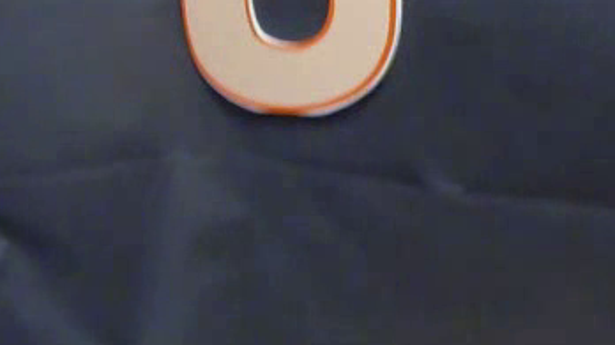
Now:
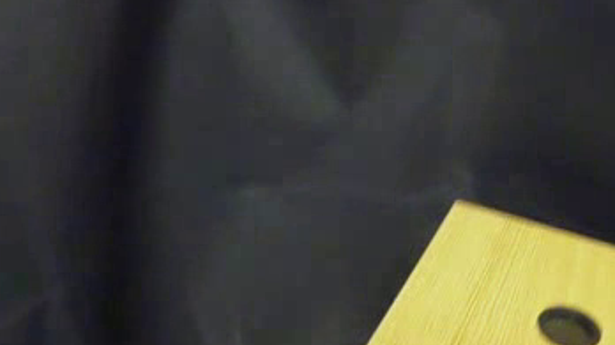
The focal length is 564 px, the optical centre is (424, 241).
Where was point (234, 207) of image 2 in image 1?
out of view
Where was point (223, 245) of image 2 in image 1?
out of view
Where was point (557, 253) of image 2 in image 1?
out of view
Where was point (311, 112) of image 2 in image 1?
out of view
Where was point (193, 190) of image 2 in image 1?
out of view
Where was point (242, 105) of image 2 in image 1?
out of view
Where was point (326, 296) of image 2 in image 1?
out of view
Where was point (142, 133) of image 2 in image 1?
out of view
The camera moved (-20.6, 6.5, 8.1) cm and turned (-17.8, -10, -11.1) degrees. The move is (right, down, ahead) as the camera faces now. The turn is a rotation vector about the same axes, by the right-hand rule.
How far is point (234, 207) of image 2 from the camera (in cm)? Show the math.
Same point in image 1: out of view, so can't triangulate
Estimated depth ~ 67.0 cm
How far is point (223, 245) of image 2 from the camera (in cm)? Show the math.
Same point in image 1: out of view, so can't triangulate
Estimated depth ~ 67.8 cm
